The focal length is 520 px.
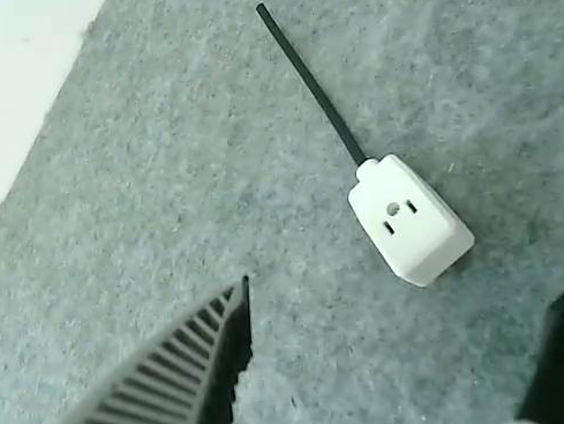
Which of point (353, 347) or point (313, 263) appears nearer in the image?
point (353, 347)

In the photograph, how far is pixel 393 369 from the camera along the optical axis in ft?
0.68

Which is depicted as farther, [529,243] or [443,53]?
[443,53]

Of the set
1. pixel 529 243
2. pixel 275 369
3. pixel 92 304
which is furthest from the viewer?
pixel 92 304

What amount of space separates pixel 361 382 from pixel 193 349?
0.427 feet

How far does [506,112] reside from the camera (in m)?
0.20

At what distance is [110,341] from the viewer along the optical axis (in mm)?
323

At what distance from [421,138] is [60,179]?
0.30 m

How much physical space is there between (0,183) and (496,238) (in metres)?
0.42

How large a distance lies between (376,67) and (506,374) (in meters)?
0.15

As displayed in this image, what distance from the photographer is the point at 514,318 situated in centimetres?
18.2

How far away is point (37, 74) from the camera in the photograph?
44.5 cm

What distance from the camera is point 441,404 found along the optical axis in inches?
7.52

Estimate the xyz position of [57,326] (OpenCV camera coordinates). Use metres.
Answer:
(-0.152, 0.077, 0.364)

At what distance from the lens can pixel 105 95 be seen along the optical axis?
1.326ft

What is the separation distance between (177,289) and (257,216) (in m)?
0.07

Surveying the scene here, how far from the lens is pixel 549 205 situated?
18.4 centimetres

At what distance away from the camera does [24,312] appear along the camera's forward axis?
39.6cm

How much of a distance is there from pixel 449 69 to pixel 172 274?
185 millimetres

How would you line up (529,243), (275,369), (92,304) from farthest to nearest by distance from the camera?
(92,304), (275,369), (529,243)

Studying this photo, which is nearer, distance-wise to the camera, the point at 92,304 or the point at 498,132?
the point at 498,132

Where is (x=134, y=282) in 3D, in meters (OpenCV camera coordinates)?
(-0.090, 0.043, 0.323)

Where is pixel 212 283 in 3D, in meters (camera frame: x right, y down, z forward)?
(-0.037, 0.038, 0.280)
